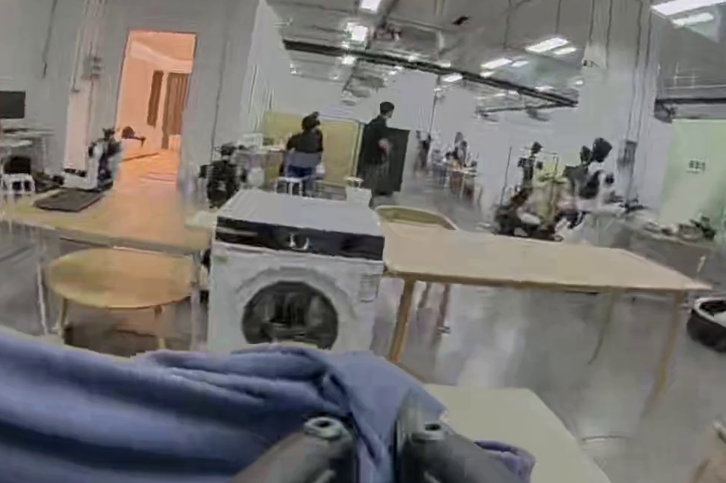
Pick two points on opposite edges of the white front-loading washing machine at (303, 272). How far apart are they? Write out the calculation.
Real size ≈ 58.6 cm
Edges: (209, 269), (382, 275)
Size in pixels = √((382 − 209)² + (275 − 269)²) = 173 px
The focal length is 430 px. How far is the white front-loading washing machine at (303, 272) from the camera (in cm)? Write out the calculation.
Depth = focal length × real size ÷ size in pixels = 430 × 58.6 ÷ 173 = 145.7 cm
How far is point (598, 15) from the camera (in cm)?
577.6
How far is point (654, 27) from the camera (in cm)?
547.7
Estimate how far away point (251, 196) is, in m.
1.72
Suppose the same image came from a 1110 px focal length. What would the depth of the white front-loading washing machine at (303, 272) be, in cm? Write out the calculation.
Depth = focal length × real size ÷ size in pixels = 1110 × 58.6 ÷ 173 = 376.0 cm
